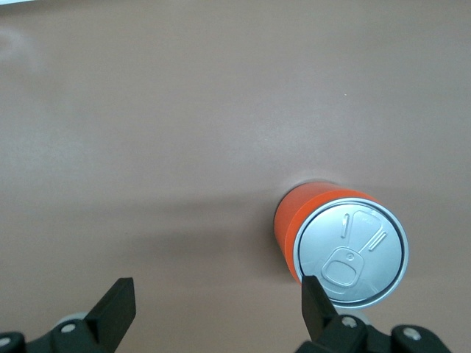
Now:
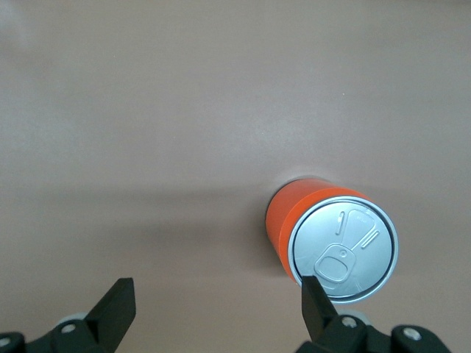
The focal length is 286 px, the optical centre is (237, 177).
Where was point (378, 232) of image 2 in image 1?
[386, 233]
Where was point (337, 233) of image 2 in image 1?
[342, 236]
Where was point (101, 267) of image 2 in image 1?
[115, 279]
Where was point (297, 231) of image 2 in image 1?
[302, 235]
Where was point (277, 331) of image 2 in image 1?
[292, 339]
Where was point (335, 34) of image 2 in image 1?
[333, 36]
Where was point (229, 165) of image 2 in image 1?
[234, 173]
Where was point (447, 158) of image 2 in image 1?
[460, 153]
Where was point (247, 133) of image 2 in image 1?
[250, 140]
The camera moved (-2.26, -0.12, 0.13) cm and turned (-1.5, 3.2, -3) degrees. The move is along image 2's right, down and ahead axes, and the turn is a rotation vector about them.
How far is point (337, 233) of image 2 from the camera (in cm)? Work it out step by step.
Match in image 1: (342, 236)
Lens distortion: small
With the camera's turn undone = (342, 236) rotated by (1.5, -3.2, 3) degrees = (321, 232)
Shift in x = 321 - 337 = -16 px
Pixels from centre = 321 - 237 = 84 px
Depth = (focal length * move right - pixels from centre * move ahead) / shift = (286 * (-2.26) - 84 * 0.13) / (-16) = (-646.36 - 10.92) / (-16) = -657.28 / (-16) = 41.1 cm
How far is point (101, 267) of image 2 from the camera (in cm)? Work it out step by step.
Match in image 1: (115, 279)
Lens distortion: small
With the camera's turn undone = (115, 279) rotated by (1.5, -3.2, 3) degrees = (92, 266)
Shift in x = 92 - 101 = -9 px, too small to triangulate
Estimated depth: about 62.3 cm
